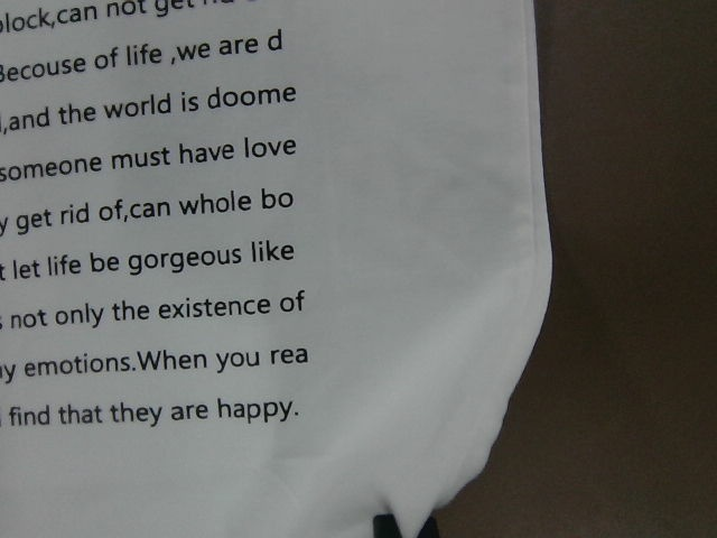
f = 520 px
### How distant is the surface at (324, 462) from the surface at (669, 415) (centimetres)? Return JSON.
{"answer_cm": 14.0}

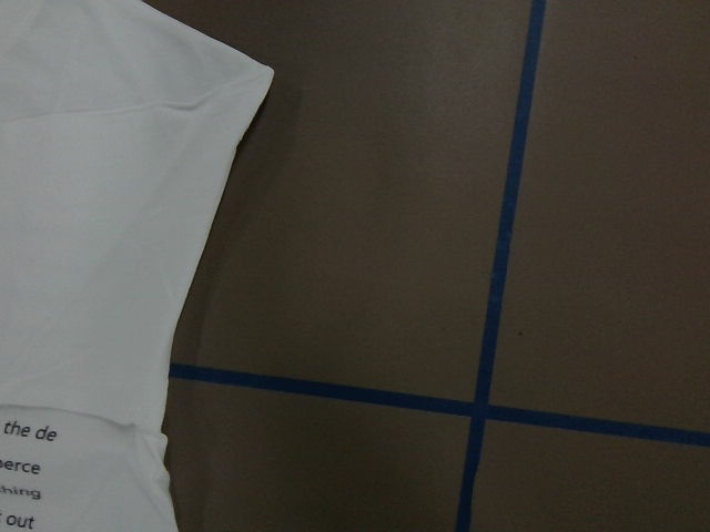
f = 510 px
### How distant is the surface at (546, 324) from the surface at (194, 329) (centimetres)? Return JSON.
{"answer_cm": 24.4}

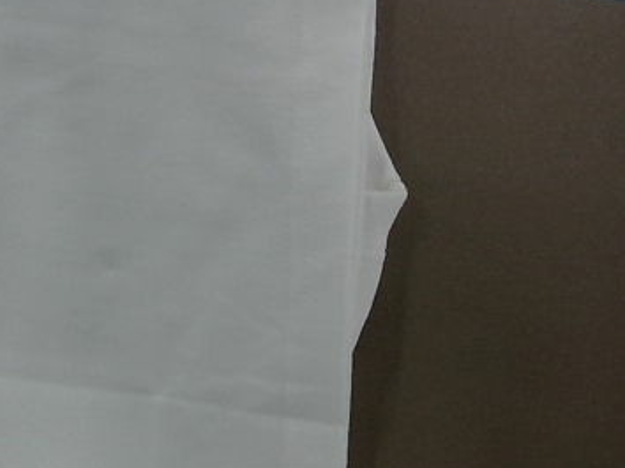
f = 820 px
### How distant is the surface at (514, 460) from the surface at (177, 339) (centimetres)? Return JSON.
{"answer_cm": 11.8}

